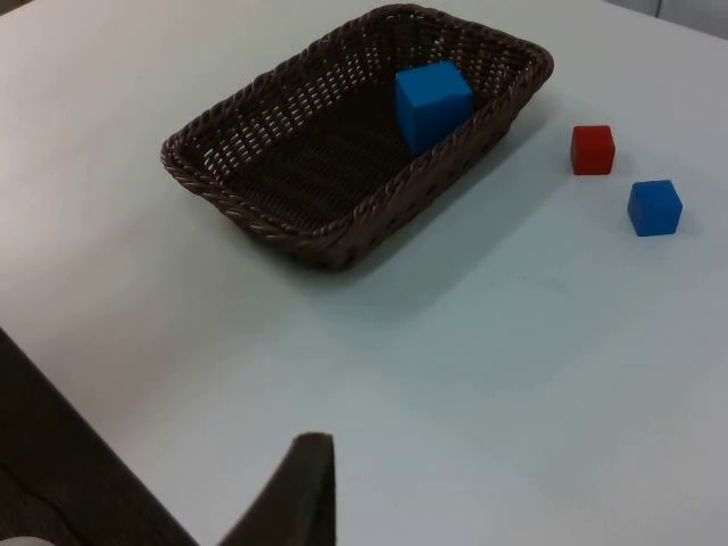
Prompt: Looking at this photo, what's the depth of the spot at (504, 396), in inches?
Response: 17.5 inches

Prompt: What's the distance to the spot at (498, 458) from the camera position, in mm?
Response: 416 millimeters

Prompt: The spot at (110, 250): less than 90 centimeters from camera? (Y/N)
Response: Y

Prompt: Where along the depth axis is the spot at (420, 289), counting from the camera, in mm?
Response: 509 millimeters

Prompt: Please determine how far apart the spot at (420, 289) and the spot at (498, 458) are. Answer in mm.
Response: 143 millimeters

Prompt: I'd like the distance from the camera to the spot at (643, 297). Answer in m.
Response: 0.489 meters

